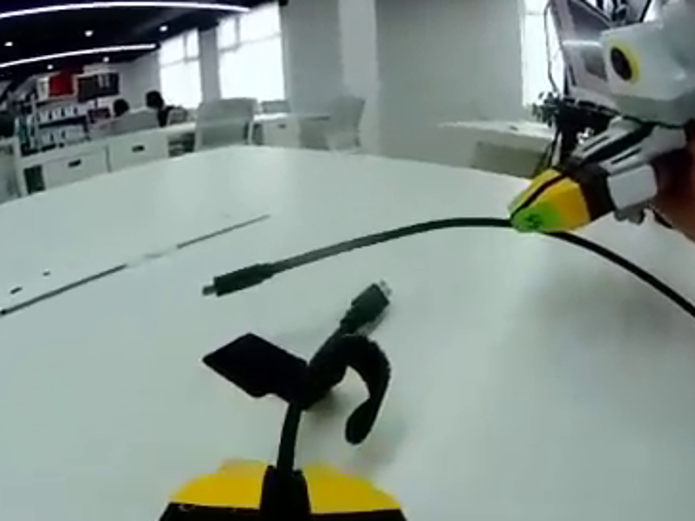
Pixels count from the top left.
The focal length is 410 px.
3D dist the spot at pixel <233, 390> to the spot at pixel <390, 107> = 5.43 meters.
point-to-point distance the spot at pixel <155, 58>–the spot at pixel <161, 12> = 0.85 meters.
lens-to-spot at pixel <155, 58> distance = 5.46 meters.
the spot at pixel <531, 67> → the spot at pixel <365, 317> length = 4.84 meters.
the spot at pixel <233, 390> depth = 0.18 meters.
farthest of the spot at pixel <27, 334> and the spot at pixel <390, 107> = The spot at pixel <390, 107>.
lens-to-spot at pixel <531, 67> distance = 3.92 meters.
